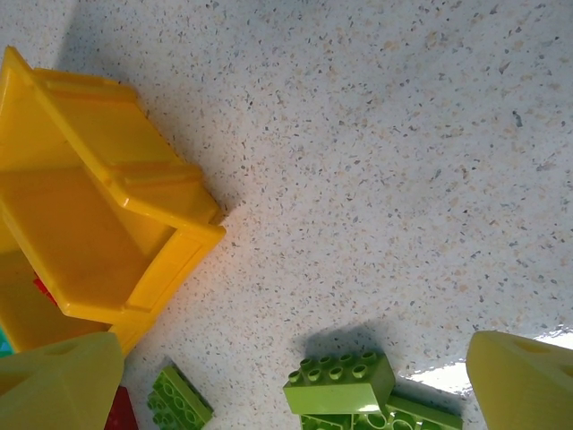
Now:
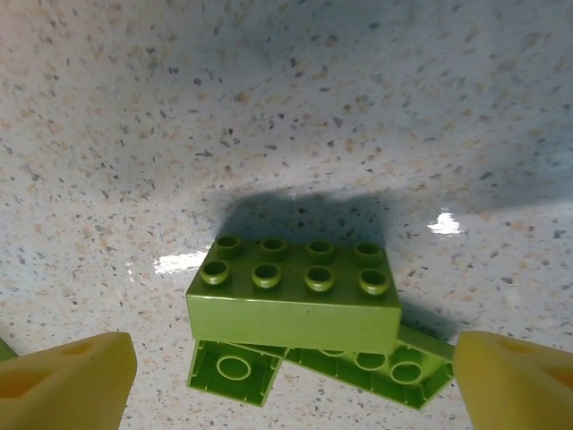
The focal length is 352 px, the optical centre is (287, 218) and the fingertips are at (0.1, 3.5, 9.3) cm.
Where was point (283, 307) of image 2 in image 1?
[320, 389]
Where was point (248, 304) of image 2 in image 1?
[306, 389]
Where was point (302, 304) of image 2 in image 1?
[327, 386]
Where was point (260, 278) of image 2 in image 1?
[309, 375]
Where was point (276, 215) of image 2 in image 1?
[326, 343]
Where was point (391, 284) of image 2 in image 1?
[372, 372]
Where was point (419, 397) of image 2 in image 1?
out of view
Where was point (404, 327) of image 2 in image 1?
[402, 400]
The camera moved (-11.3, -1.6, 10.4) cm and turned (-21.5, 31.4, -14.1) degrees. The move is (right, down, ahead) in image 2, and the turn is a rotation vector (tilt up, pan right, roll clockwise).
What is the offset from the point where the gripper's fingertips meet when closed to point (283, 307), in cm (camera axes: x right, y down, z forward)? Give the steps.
Same point in image 1: (320, 389)
Lens distortion: small
With the camera's turn undone = (320, 389) rotated by (21.5, -31.4, 14.1) degrees = (92, 233)
Shift in x = 92 - 283 = -191 px
Pixels from centre = 92 - 287 = -195 px
Depth = (focal length * move right - pixels from centre * move ahead) / shift = (352 * (-11.3) - (-195) * 10.4) / (-191) = (-3977.6 - (-2028)) / (-191) = -1949.6 / (-191) = 10.2 cm
Right of the camera = (x - centre x) * depth / focal length = (283 - 287) * 10.2 / 352 = -0.1 cm
Down from the camera = (y - centre y) * depth / focal length = (307 - 218) * 10.2 / 352 = 2.6 cm
From the fingertips = (right, down, depth) - fingertips = (-0.1, 2.6, 10.2) - (0.1, 3.5, 9.3) = (-0.2, -0.9, 0.9) cm
Is that point where the fingertips would close? maybe
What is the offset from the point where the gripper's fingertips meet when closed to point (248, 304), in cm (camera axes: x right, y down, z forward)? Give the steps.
Same point in image 1: (306, 389)
Lens distortion: small
With the camera's turn undone = (306, 389) rotated by (21.5, -31.4, 14.1) degrees = (76, 231)
Shift in x = 76 - 248 = -172 px
Pixels from centre = 76 - 287 = -211 px
Depth = (focal length * move right - pixels from centre * move ahead) / shift = (352 * (-11.3) - (-211) * 10.4) / (-172) = (-3977.6 - (-2194.4)) / (-172) = -1783.2 / (-172) = 10.4 cm
Right of the camera = (x - centre x) * depth / focal length = (248 - 287) * 10.4 / 352 = -1.2 cm
Down from the camera = (y - centre y) * depth / focal length = (304 - 218) * 10.4 / 352 = 2.5 cm
From the fingertips = (right, down, depth) - fingertips = (-1.2, 2.5, 10.4) - (0.1, 3.5, 9.3) = (-1.3, -1.0, 1.1) cm
Is that point where the fingertips would close? maybe
